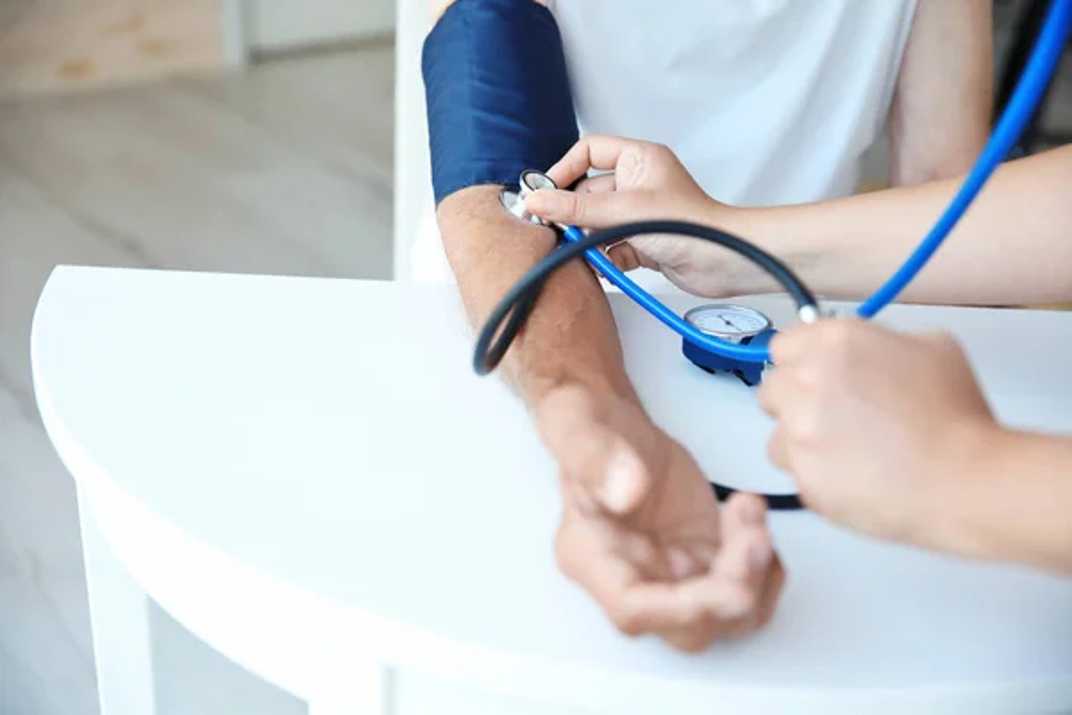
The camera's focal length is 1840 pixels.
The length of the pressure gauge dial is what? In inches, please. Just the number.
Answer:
2.1
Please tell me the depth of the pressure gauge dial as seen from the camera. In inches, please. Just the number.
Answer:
45.6
